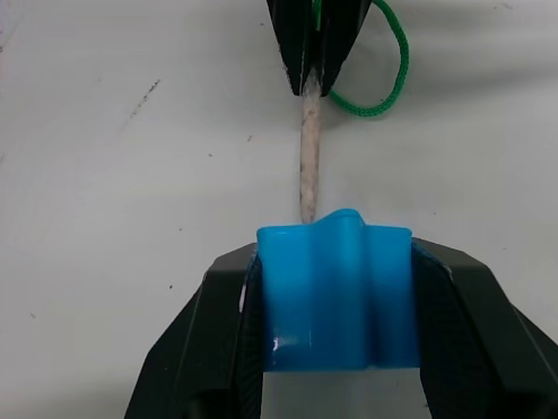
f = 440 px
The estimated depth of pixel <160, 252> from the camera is 11.4 centimeters.
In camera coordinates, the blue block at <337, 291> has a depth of 8.2 centimeters.
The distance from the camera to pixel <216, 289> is 7.3 centimeters.
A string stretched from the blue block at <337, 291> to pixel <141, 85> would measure 9.0 centimeters.
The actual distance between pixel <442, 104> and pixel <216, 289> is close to 9.3 centimeters.
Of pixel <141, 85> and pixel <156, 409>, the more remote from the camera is pixel <141, 85>.
